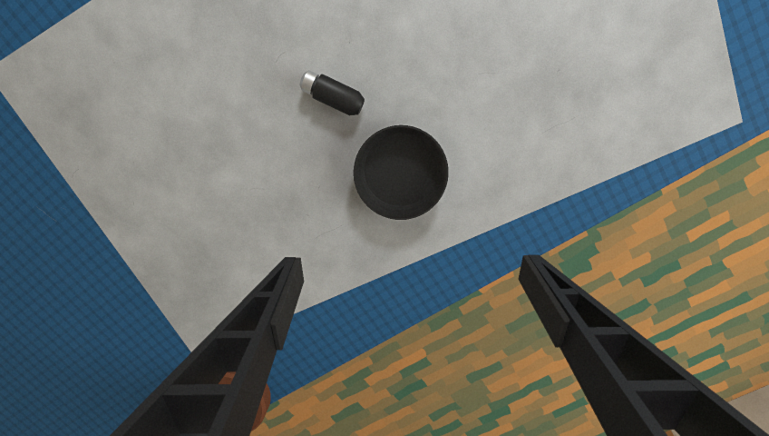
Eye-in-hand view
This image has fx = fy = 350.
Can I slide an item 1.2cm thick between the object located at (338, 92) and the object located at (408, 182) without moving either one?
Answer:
yes
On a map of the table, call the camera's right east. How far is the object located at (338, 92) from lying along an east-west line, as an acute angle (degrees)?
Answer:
approximately 24°
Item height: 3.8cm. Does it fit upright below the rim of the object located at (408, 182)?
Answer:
no
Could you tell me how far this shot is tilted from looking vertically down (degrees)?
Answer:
approximately 17°
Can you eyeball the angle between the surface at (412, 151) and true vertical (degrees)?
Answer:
approximately 90°
